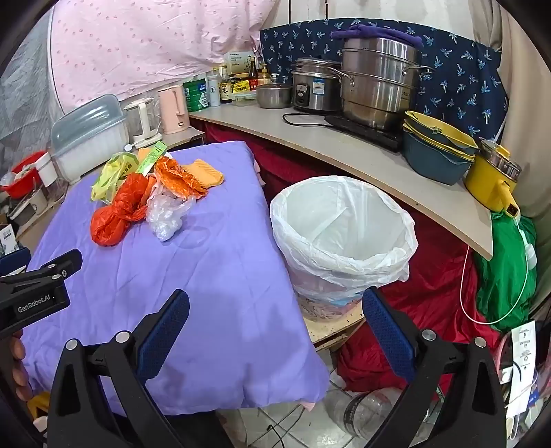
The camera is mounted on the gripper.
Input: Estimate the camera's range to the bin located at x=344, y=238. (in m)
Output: It's about 0.520 m away.
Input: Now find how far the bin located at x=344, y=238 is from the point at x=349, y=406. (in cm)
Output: Just about 71.4 cm.
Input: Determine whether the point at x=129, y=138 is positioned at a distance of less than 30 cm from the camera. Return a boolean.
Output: False
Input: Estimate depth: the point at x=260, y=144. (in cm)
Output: It's about 75.1 cm away.
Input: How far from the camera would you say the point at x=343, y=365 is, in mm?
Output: Depth: 727 mm.
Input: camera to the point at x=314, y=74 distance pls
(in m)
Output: The depth is 0.692 m.
